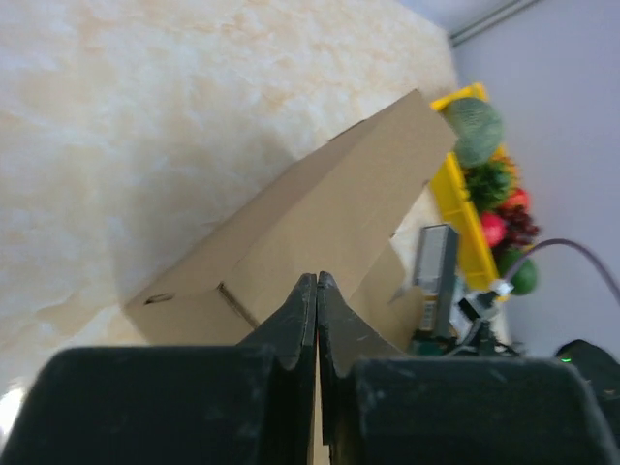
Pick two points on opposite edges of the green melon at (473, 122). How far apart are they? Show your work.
Physical size ≈ 11.1 cm
Opposite edges: (465, 98), (486, 161)
Size in pixels = √((486 - 465)² + (161 - 98)²) = 66 px
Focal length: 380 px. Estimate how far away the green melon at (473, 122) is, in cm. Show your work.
Distance from the camera = focal length · physical size / size in pixels = 380 · 11.1 / 66 = 63.9 cm
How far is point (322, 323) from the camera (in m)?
0.094
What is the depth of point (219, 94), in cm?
40.8
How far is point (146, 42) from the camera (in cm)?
36.2
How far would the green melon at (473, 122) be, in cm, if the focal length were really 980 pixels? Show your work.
Distance from the camera = focal length · physical size / size in pixels = 980 · 11.1 / 66 = 164.8 cm
